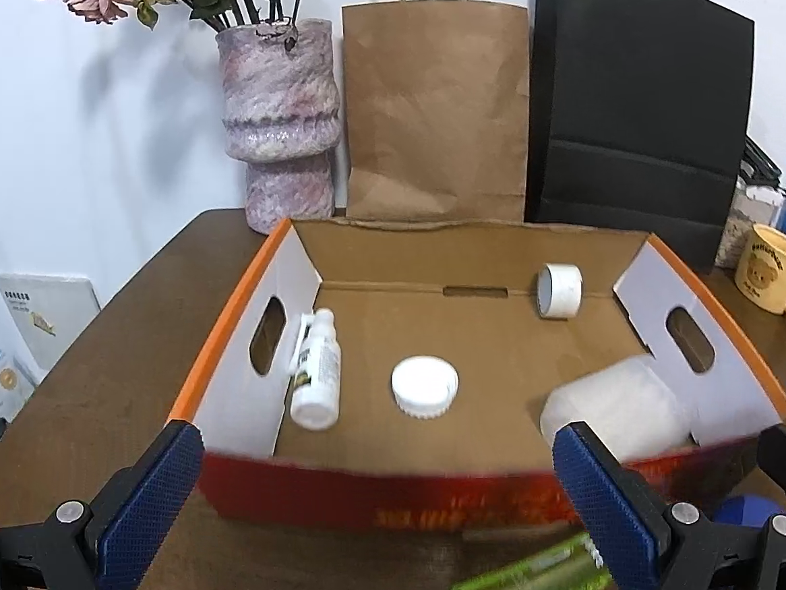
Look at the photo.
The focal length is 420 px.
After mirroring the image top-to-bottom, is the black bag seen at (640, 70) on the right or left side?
right
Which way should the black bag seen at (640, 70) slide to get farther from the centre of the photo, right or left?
right
